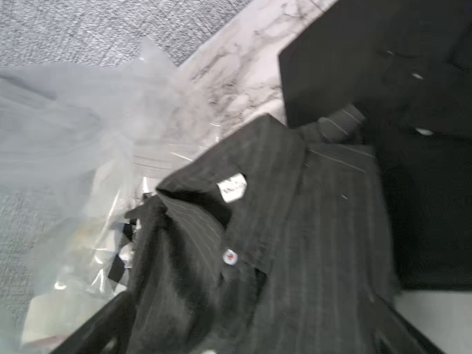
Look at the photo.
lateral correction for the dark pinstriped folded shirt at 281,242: right
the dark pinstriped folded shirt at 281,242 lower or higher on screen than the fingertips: higher
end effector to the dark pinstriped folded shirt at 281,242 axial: 7.5 cm
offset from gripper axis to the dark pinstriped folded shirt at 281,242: 2.6 cm right, 3.4 cm down
